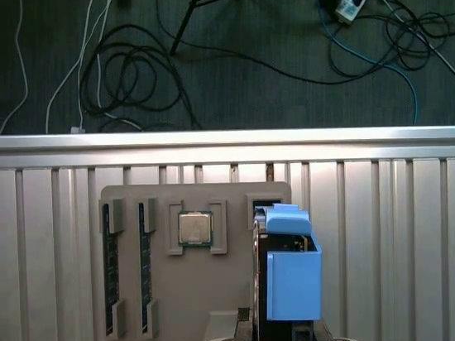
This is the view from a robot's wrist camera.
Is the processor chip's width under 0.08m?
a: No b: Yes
b: Yes
